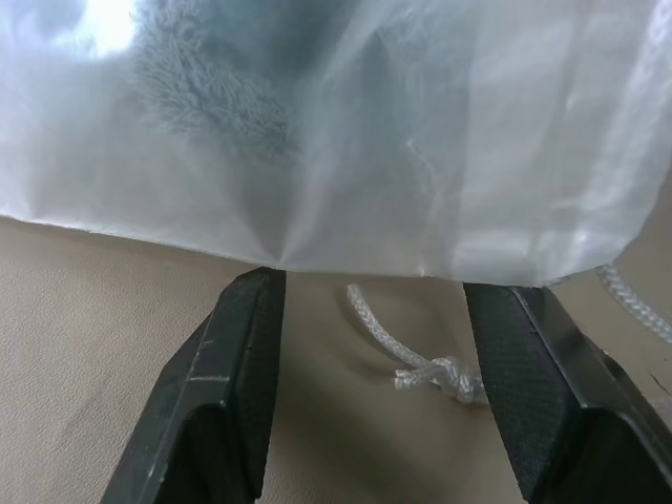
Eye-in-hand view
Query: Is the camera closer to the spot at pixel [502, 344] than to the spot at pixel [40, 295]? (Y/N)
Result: Y.
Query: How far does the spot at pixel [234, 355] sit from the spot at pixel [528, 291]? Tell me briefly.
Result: Just about 5.2 cm.
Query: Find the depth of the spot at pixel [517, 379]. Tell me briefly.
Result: The depth is 7.1 cm.
